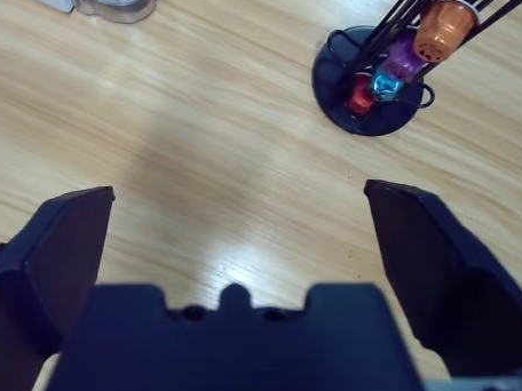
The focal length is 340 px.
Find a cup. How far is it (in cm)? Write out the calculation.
Pixel: (449, 20)
Edge pixels: (424, 13), (460, 43)
Size in pixels = √((460 - 424)² + (43 - 13)²) = 47 px
Physical size ≈ 2.8 cm
Distance = focal length · physical size / size in pixels = 340 · 2.8 / 47 = 20.3 cm
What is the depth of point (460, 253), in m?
0.074
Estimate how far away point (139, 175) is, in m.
0.305
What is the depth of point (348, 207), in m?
0.322
